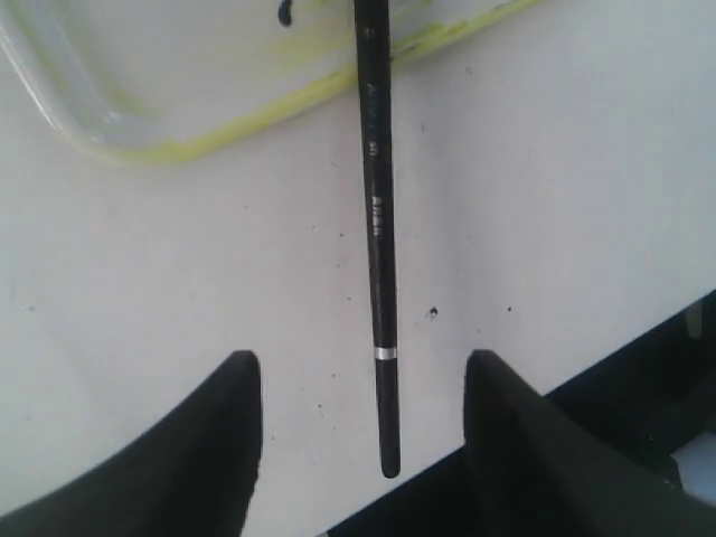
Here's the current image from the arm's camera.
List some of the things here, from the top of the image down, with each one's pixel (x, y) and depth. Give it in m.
black pen: [371, 17], 0.192 m
white plastic tray: [152, 81], 0.188 m

